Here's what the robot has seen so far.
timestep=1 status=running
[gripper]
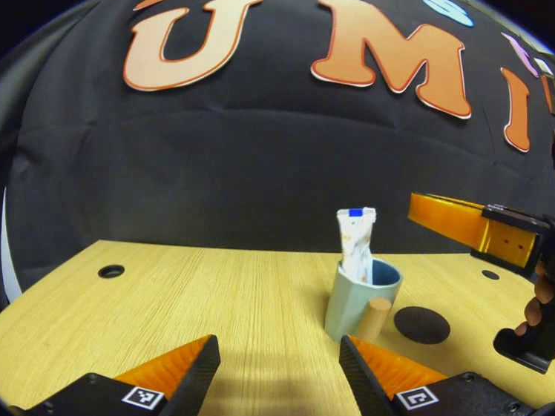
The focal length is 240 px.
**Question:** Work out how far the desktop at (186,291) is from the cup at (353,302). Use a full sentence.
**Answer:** From the desktop at (186,291) to the cup at (353,302) it is 0.269 metres.

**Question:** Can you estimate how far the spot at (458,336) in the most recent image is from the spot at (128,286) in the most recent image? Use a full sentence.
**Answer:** The Euclidean distance from the spot at (128,286) in the most recent image to the spot at (458,336) in the most recent image measures 0.570 metres.

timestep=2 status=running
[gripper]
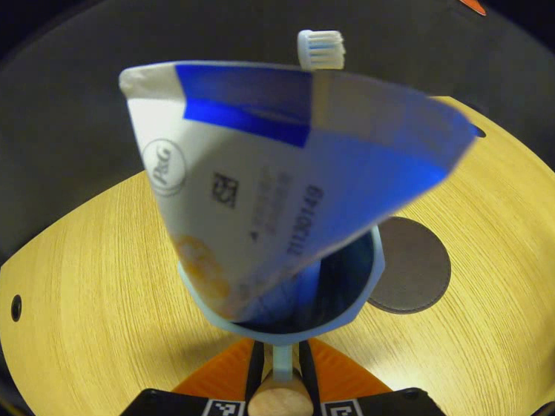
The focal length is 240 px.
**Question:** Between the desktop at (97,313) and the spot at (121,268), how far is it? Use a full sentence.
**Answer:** The distance separating the spot at (121,268) and the desktop at (97,313) is roughly 0.066 metres.

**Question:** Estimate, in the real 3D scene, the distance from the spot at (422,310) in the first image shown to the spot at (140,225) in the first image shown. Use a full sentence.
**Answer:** A straight line from the spot at (422,310) in the first image shown to the spot at (140,225) in the first image shown would be 0.630 metres long.

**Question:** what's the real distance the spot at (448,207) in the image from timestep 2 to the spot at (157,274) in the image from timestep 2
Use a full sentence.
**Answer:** A string stretched from the spot at (448,207) in the image from timestep 2 to the spot at (157,274) in the image from timestep 2 would measure 0.320 metres.

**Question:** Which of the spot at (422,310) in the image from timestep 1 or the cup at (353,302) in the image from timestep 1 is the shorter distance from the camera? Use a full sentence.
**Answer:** Between the spot at (422,310) in the image from timestep 1 and the cup at (353,302) in the image from timestep 1, the one that comes first in depth is the cup at (353,302) in the image from timestep 1.

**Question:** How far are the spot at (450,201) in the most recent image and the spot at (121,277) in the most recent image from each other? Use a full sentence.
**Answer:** The real-world distance between the spot at (450,201) in the most recent image and the spot at (121,277) in the most recent image is approximately 0.375 metres.

